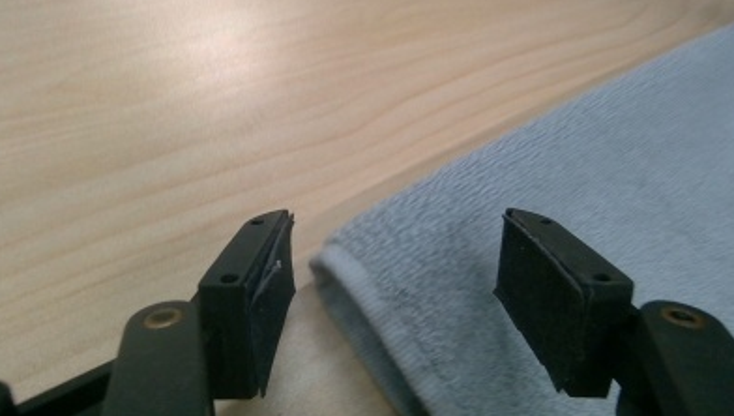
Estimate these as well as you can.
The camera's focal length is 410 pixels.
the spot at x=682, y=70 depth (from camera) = 0.234 meters
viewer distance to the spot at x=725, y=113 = 0.233 meters
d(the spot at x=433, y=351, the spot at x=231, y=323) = 0.049 meters
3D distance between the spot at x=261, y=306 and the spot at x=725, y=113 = 0.281 meters
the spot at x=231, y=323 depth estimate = 0.068 meters
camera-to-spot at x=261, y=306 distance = 0.075 meters
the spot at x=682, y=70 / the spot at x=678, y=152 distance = 0.062 meters
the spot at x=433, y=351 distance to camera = 0.095 meters
